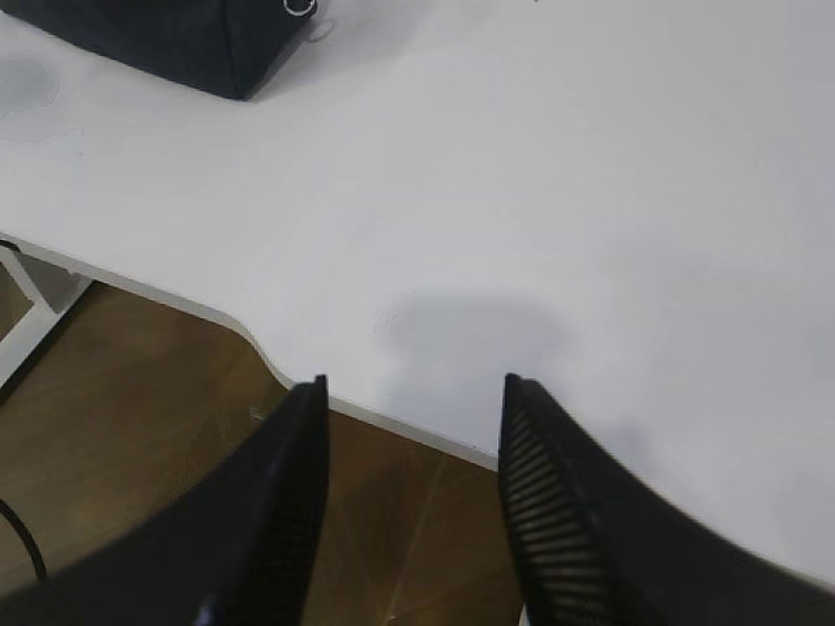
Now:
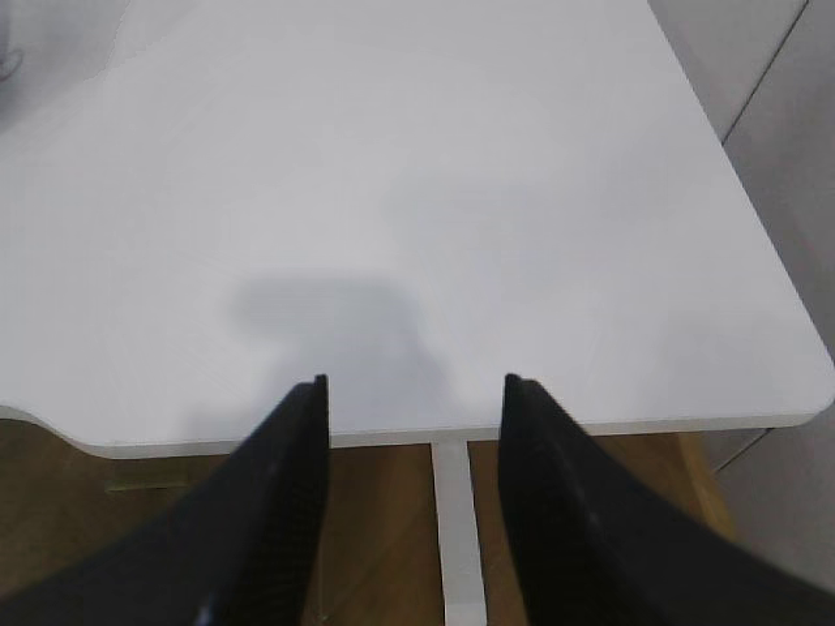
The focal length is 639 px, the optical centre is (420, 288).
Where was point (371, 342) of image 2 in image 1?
[549, 382]
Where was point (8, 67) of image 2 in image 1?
[320, 32]
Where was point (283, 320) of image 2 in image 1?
[474, 329]
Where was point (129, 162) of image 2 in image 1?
[389, 142]
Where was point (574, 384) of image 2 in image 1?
[752, 510]
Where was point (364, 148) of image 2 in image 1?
[605, 193]
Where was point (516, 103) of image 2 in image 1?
[781, 196]
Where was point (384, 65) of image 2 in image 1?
[651, 119]
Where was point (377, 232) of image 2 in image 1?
[591, 278]
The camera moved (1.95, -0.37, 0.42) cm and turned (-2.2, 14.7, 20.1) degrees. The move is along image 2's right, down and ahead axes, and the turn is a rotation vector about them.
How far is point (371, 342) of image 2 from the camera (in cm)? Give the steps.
Same point in image 1: (549, 382)
Lens distortion: small
Corrected for the turn = (549, 382) rotated by (2.2, -14.7, -20.1) degrees = (406, 335)
Shift in x = 406 − 371 = 35 px
Pixels from centre = 406 − 420 = -14 px
Depth = (focal length × move right − pixels from centre × move ahead) / shift = (639 × 1.95 − (-14) × 0.42) / 35 = (1246.05 − (-5.88)) / 35 = 1251.93 / 35 = 35.8 cm
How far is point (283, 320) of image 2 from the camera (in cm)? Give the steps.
Same point in image 1: (474, 329)
Lens distortion: small
Corrected for the turn = (474, 329) rotated by (2.2, -14.7, -20.1) degrees = (319, 313)
Shift in x = 319 − 283 = 36 px
Pixels from centre = 319 − 420 = -101 px
Depth = (focal length × move right − pixels from centre × move ahead) / shift = (639 × 1.95 − (-101) × 0.42) / 36 = (1246.05 − (-42.42)) / 36 = 1288.47 / 36 = 35.8 cm
